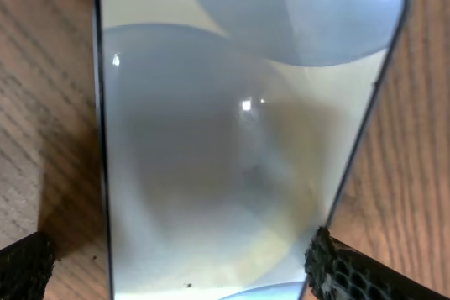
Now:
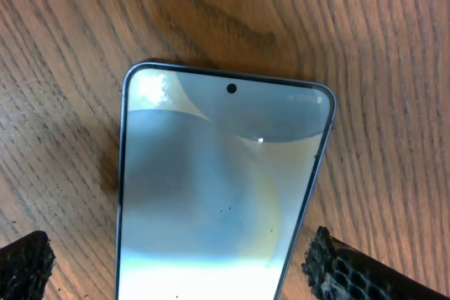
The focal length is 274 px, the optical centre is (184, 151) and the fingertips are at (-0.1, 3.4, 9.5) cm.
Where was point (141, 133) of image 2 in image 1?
[126, 64]
